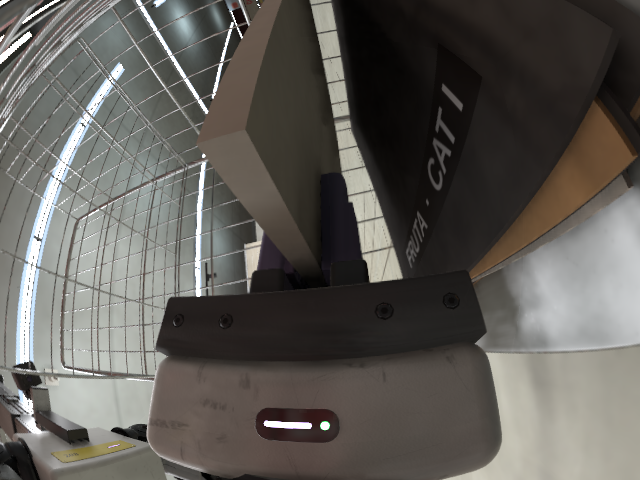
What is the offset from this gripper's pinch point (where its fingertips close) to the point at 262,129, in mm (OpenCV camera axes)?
(-8, 0, -91)

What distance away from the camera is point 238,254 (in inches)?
307.49

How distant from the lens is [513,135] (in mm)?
111

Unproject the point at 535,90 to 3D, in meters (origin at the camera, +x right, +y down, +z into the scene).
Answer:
(0.105, -0.073, 0.080)

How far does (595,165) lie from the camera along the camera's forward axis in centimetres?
6.4

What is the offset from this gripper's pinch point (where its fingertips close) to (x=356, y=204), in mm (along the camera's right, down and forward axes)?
(539, -506, 3640)

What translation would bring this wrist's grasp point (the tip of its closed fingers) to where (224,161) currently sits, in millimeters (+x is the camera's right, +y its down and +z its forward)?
(-14, 6, -93)

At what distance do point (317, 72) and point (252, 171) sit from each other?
0.236 meters

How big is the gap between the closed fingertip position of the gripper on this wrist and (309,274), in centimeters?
5.0

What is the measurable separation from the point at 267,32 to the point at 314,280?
3.27 inches

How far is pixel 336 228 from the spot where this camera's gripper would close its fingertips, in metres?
0.043

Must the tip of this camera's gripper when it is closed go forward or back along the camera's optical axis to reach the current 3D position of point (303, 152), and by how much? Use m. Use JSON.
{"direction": "back", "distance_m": 0.052}

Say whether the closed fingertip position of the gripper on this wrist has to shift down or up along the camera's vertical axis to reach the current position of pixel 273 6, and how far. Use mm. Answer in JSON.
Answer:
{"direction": "up", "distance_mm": 63}

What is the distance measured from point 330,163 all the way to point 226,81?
0.588 feet

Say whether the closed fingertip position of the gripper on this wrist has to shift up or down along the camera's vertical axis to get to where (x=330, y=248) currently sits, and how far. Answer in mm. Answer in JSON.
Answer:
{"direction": "down", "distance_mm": 21}

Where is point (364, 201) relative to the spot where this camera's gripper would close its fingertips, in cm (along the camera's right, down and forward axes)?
(47.4, -39.2, 257.7)

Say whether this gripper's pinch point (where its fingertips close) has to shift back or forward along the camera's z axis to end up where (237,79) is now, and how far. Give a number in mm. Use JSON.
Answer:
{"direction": "back", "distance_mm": 91}

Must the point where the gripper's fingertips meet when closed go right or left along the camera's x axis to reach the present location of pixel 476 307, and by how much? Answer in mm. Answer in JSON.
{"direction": "right", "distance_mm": 41}

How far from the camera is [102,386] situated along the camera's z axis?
2.049 meters

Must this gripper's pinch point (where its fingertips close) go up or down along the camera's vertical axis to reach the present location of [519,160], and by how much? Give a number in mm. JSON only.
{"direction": "up", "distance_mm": 28}
